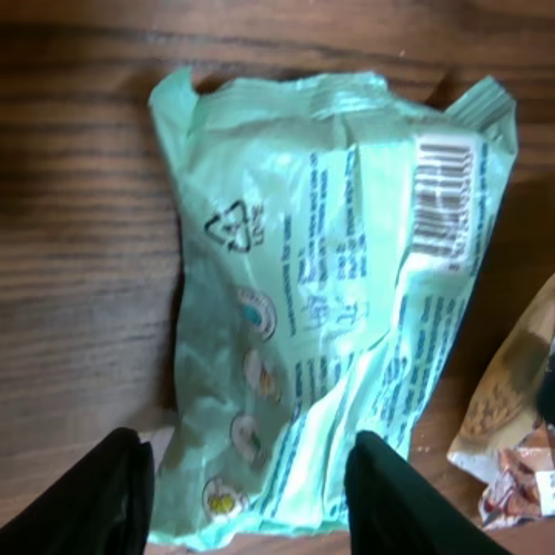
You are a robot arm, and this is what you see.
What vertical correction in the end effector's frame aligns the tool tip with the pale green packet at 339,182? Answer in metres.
up 0.047m
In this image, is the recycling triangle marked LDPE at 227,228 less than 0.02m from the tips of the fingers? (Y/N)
N
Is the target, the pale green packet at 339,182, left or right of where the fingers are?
right
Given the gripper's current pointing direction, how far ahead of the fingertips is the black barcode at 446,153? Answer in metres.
0.031m
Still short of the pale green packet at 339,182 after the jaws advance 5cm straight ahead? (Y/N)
N
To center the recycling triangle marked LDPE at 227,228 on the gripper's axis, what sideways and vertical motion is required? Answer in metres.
left 0.001m, up 0.040m
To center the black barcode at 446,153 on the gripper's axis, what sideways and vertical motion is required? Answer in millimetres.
right 43mm, up 51mm
